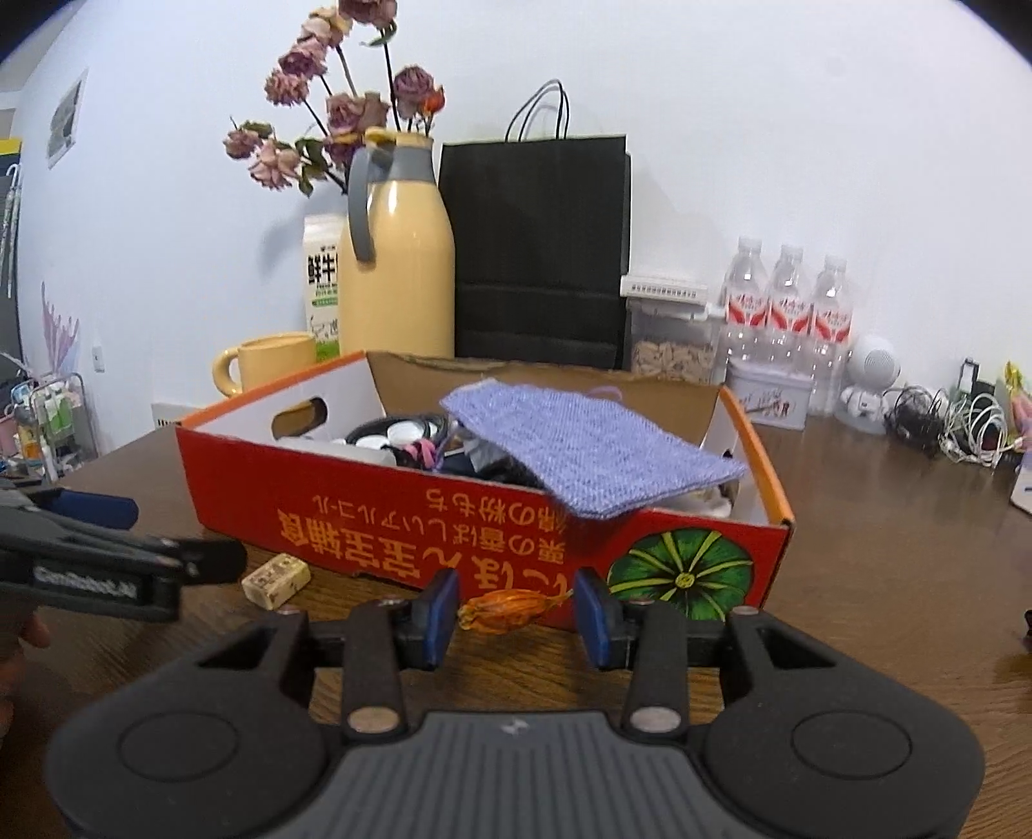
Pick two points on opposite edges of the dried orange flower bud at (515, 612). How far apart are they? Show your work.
True span ≈ 1.4 cm
Endpoints: (515, 589), (515, 629)
Span in pixels = 629 - 589 = 40 px
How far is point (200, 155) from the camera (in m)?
0.739
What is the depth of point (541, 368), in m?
0.392
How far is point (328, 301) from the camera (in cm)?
59.5
